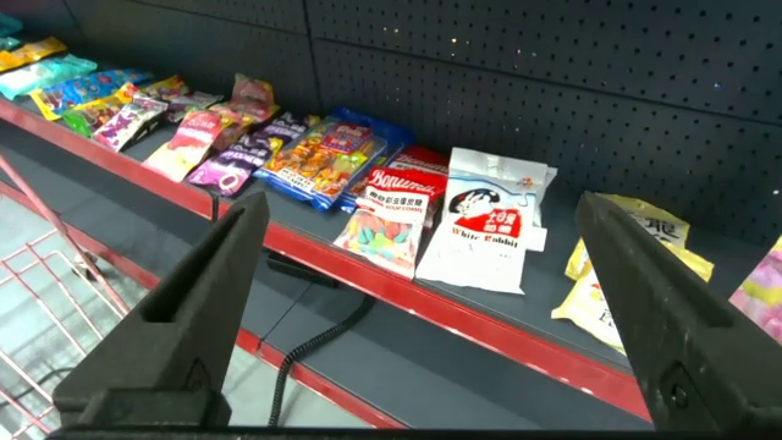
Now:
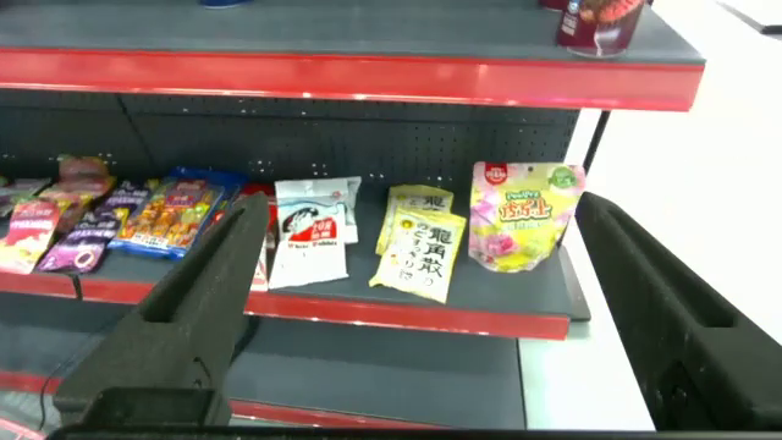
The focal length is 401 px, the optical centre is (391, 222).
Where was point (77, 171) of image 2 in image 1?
[247, 94]
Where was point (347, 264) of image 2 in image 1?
[523, 277]
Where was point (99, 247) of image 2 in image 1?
[245, 173]
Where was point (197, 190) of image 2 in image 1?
[358, 137]
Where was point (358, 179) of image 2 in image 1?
[554, 170]
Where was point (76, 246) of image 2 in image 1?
[225, 166]
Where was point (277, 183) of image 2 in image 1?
[455, 150]
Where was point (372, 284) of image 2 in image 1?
[555, 315]
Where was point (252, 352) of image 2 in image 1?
[361, 335]
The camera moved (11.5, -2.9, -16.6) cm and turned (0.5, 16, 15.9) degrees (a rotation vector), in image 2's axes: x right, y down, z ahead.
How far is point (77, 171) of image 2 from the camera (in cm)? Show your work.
In image 1: (247, 94)
Lens distortion: small
Corrected for the turn = (247, 94) rotated by (-0.5, -16, -15.9) degrees = (67, 145)
Disparity in y = 145 - 171 = -26 px
Pixels from centre = 145 - 222 = -77 px
Depth = (focal length * move down - pixels from centre * move ahead) / disparity = (401 * (-2.9) - (-77) * (-16.6)) / (-26) = (-1162.9 - 1278.2) / (-26) = -2441.1 / (-26) = 93.9 cm
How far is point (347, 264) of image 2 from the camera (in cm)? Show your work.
In image 1: (523, 277)
Lens distortion: small
Corrected for the turn = (523, 277) rotated by (-0.5, -16, -15.9) degrees = (418, 256)
Disparity in x = 418 - 347 = 71 px
Pixels from centre = 418 - 391 = 27 px
Depth = (focal length * move right - pixels from centre * move ahead) / disparity = (401 * 11.5 - 27 * (-16.6)) / 71 = (4611.5 - (-448.2)) / 71 = 5059.7 / 71 = 71.3 cm
